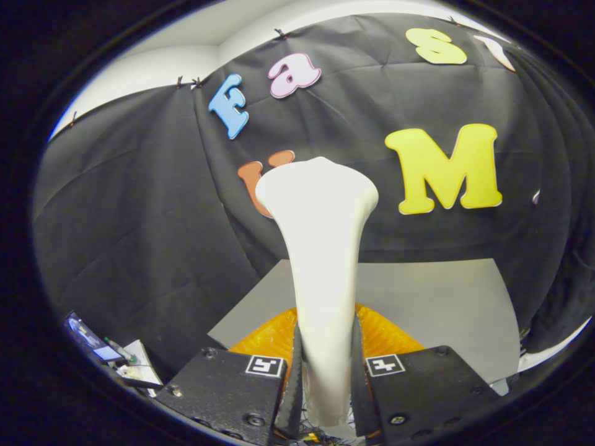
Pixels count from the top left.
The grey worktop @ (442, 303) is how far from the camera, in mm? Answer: 249 millimeters.
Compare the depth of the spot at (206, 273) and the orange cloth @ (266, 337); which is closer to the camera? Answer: The orange cloth @ (266, 337).
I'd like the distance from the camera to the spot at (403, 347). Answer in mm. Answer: 70 millimeters.
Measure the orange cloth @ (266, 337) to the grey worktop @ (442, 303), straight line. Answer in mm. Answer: 321 millimeters.
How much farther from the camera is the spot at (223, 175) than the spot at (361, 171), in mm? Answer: 251 millimeters.
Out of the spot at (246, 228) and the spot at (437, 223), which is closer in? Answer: The spot at (437, 223).
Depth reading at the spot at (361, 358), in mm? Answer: 65 millimeters.
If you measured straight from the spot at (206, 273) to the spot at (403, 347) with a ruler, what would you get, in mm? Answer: 992 millimeters.
